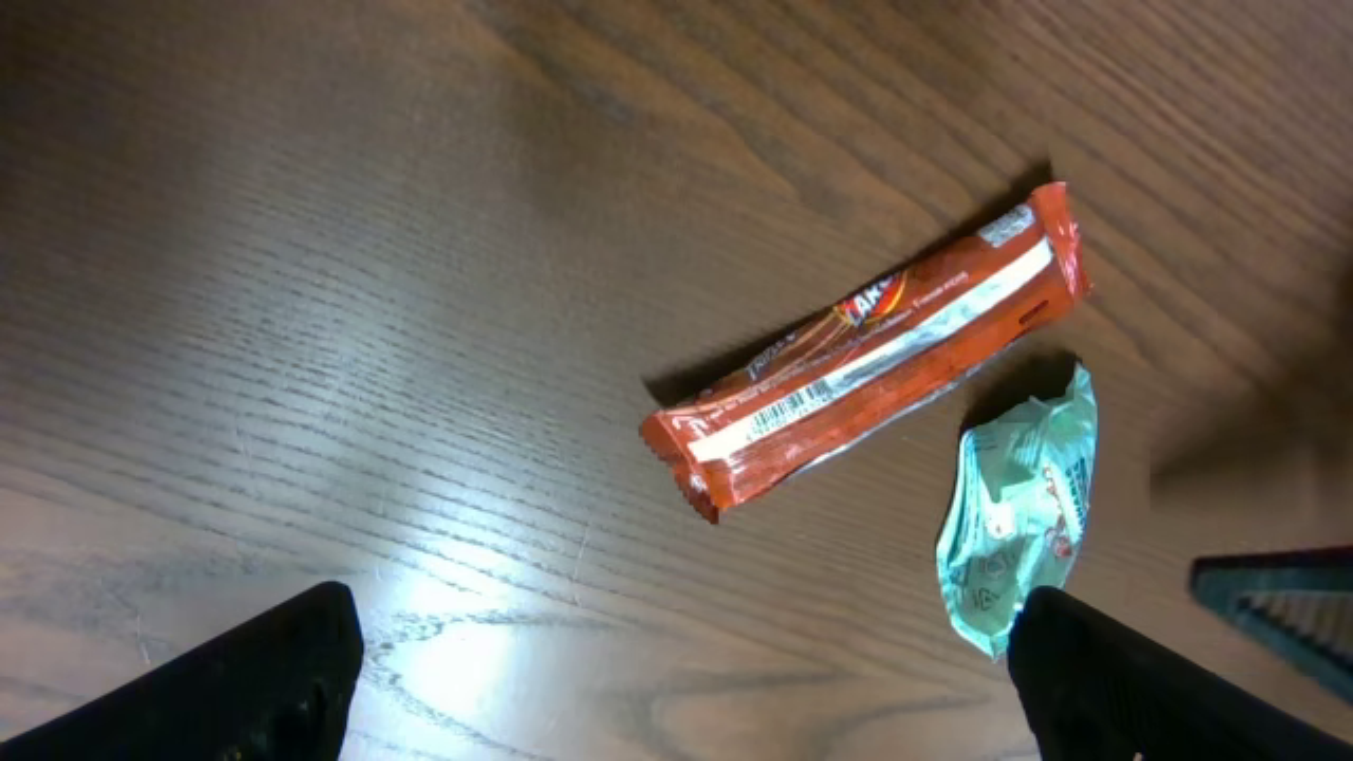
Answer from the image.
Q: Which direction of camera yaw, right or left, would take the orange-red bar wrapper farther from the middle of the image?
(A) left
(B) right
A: A
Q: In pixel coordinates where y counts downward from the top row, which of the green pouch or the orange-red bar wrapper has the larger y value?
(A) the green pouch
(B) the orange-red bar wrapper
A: A
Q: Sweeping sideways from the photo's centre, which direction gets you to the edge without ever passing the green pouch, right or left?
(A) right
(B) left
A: B
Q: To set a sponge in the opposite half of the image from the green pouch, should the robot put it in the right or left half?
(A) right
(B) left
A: B
